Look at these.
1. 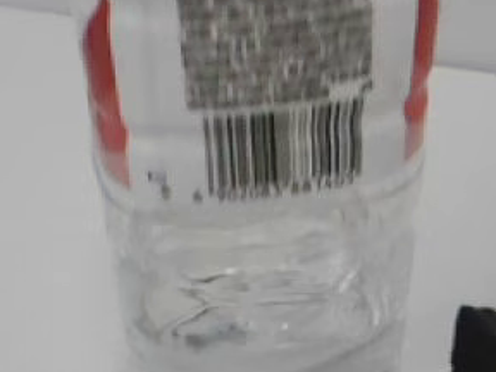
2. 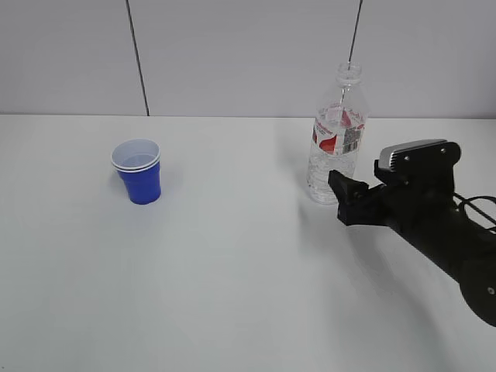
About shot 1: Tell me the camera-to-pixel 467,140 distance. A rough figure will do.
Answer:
341 mm
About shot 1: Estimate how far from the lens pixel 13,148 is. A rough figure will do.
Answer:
347 mm
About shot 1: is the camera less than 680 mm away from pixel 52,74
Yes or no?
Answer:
Yes
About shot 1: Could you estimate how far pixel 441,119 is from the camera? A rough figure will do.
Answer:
354 mm
